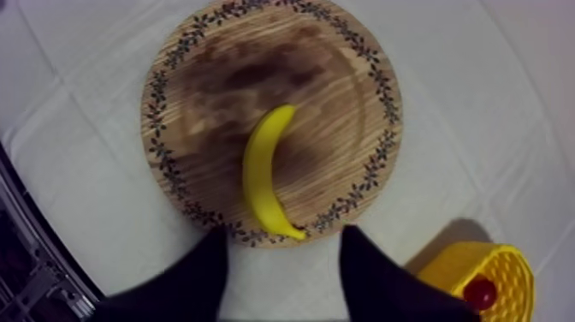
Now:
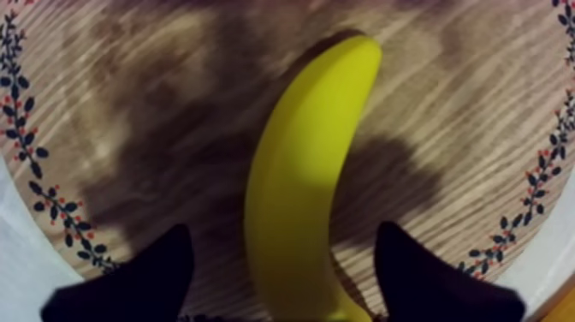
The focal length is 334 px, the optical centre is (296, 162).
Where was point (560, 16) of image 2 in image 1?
[380, 98]
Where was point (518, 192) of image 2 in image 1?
[360, 172]
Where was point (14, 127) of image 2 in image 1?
[152, 113]
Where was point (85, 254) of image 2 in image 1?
[166, 174]
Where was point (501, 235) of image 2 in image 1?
[353, 193]
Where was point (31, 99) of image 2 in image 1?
[164, 105]
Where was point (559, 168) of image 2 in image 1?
[383, 164]
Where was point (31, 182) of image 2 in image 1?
[152, 138]
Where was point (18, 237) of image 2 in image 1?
[124, 168]
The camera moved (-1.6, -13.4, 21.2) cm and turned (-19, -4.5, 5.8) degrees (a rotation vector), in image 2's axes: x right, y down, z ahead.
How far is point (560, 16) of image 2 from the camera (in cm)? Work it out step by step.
Match in image 1: (380, 98)
Lens distortion: too large to triangulate
Estimated depth ≈ 11.3 cm
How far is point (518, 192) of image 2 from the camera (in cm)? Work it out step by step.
Match in image 1: (360, 172)
Lens distortion: too large to triangulate
Estimated depth ≈ 14.2 cm
